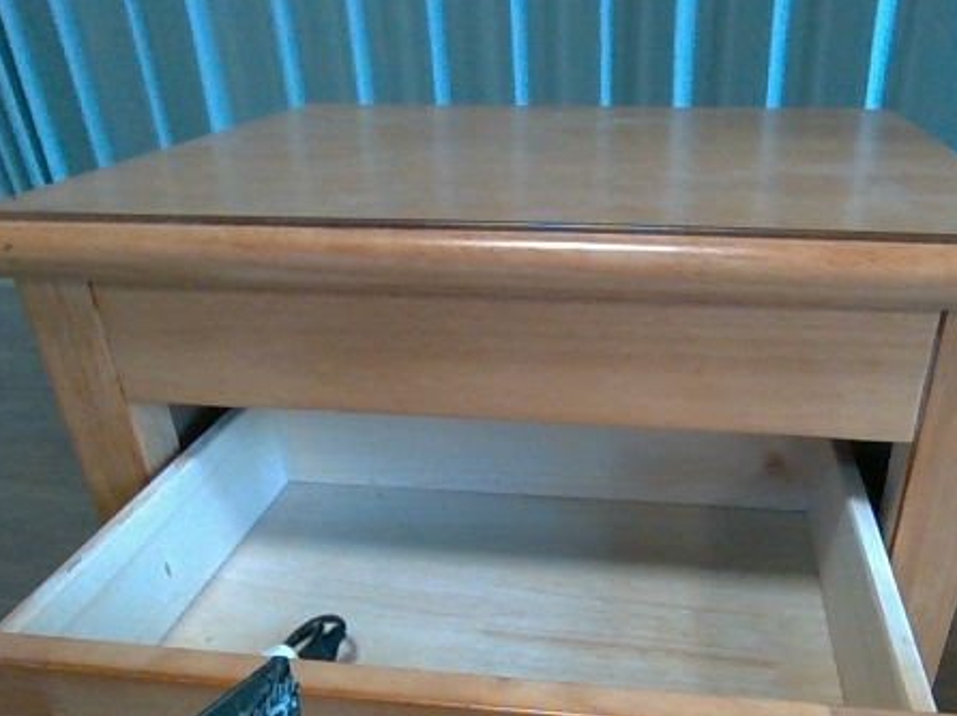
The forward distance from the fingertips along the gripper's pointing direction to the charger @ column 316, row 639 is 9 inches.
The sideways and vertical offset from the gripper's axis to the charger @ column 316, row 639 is 5 inches to the left and 7 inches down.
